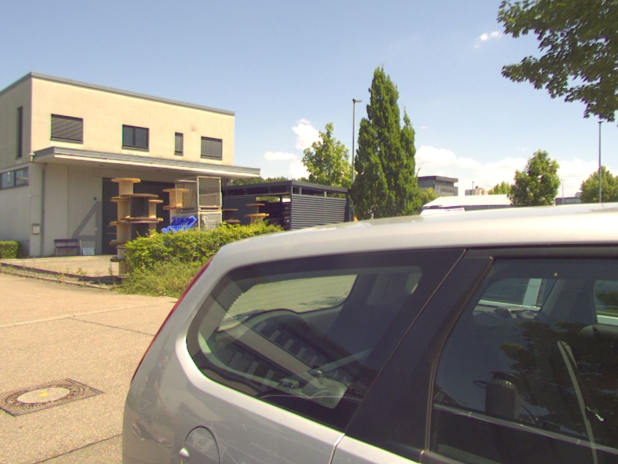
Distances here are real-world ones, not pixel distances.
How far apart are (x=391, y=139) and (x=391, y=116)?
124cm

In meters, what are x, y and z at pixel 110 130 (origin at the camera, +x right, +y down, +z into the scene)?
(-11.09, -5.50, 29.52)

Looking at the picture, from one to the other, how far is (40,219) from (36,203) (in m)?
0.84

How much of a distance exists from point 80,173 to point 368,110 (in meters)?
15.7

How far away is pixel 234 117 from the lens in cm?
3538

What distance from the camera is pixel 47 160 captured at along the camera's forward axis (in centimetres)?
2533

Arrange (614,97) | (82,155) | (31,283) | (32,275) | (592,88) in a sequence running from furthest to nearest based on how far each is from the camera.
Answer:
(82,155) → (32,275) → (31,283) → (592,88) → (614,97)

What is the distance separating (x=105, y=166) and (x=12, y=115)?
6.59 metres

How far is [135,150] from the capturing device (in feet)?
100

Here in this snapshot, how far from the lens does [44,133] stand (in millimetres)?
27153

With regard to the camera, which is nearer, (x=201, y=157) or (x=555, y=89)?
(x=555, y=89)

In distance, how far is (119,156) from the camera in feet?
88.3

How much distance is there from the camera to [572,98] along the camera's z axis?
33.9 ft

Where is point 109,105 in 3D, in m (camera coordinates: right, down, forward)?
(-11.11, -6.81, 29.43)

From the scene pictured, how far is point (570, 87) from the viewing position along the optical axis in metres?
10.1

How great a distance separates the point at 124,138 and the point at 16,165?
575 centimetres

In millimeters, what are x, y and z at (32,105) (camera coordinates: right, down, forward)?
(-13960, -6207, 26724)

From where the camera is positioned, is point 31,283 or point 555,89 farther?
point 31,283

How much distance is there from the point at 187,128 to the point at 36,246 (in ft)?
36.4

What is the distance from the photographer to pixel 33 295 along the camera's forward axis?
12.8 metres

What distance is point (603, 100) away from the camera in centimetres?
1069

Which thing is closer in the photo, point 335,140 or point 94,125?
point 94,125

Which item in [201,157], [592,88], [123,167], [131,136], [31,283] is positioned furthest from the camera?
[201,157]
